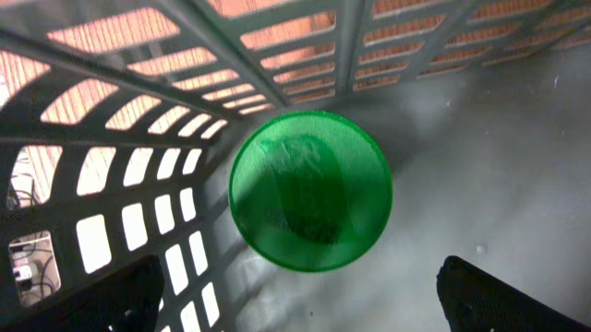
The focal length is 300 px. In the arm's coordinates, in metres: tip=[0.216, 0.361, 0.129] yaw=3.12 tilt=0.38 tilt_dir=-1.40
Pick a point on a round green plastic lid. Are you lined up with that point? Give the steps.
Round green plastic lid: at (310, 178)
Going straight down, the gripper lands at: (300, 243)
Error right in the image ≈ 0.004 m
Error up in the image ≈ 0.026 m
Image right, in the arm's axes = (cos(yaw), sin(yaw)) = (cos(3.12), sin(3.12)) = (-1.000, 0.022)
Image up, in the arm's axes = (-sin(yaw), cos(yaw)) = (-0.022, -1.000)
Move = error right × image right + error up × image up = 0.004 × (-1.000, 0.022) + 0.026 × (-0.022, -1.000) = (-0.005, -0.026) m
Target = tip + move = (0.216, 0.361) + (-0.005, -0.026) = (0.211, 0.335) m
Distance to move = √((-0.005)² + (-0.026)²) = 0.026 m
Lined up (within 0.02 m)? 0.026 ≥ 0.02, so no
